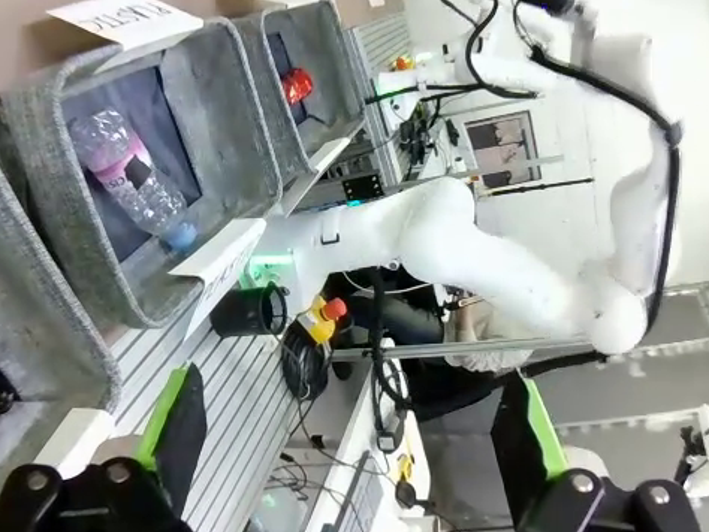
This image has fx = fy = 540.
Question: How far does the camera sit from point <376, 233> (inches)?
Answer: 34.9

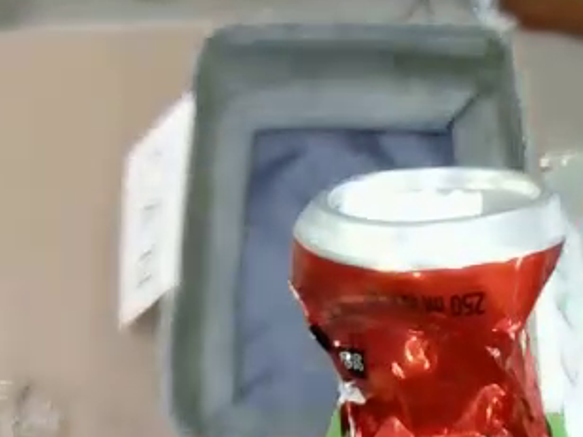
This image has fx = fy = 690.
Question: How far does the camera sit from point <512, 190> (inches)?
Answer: 4.9

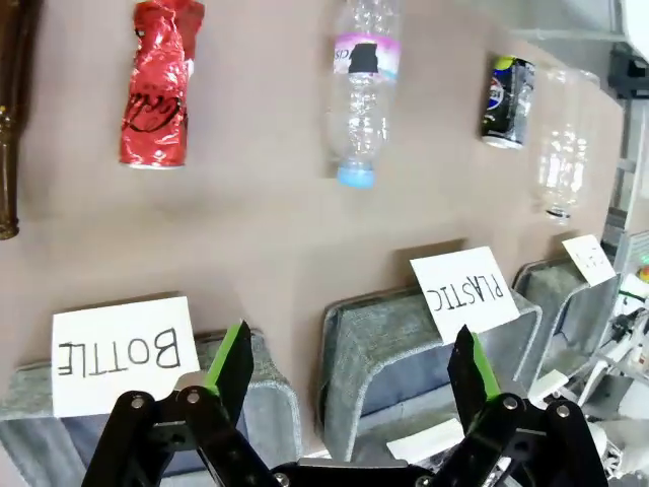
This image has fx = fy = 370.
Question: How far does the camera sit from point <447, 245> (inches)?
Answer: 17.5

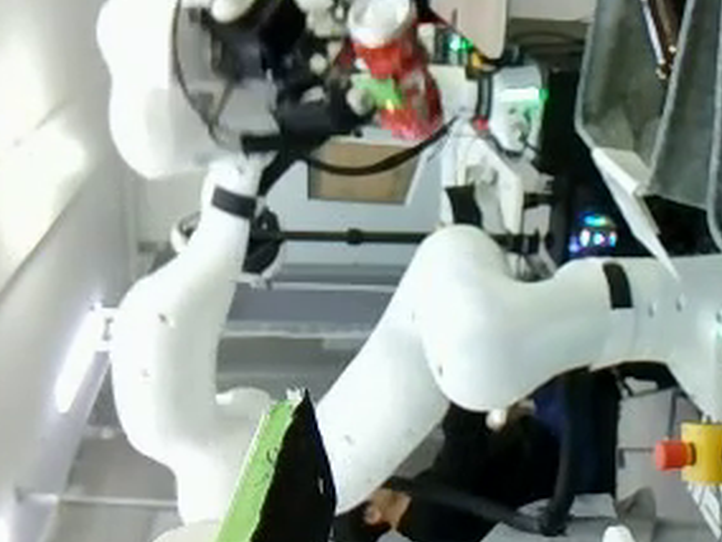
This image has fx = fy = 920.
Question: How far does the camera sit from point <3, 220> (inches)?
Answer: 148.3

